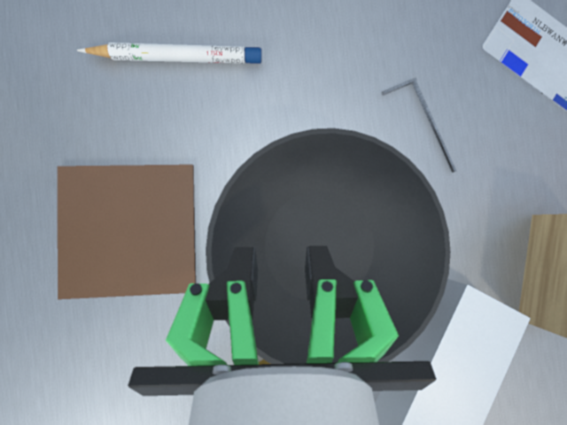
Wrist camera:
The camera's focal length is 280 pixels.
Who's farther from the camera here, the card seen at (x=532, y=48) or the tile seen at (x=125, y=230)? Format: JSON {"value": "card"}
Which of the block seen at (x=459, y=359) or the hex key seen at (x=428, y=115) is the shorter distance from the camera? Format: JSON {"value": "block"}
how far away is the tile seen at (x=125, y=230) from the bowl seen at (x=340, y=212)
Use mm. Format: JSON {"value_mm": 140}
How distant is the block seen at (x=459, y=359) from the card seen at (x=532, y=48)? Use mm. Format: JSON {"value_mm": 228}
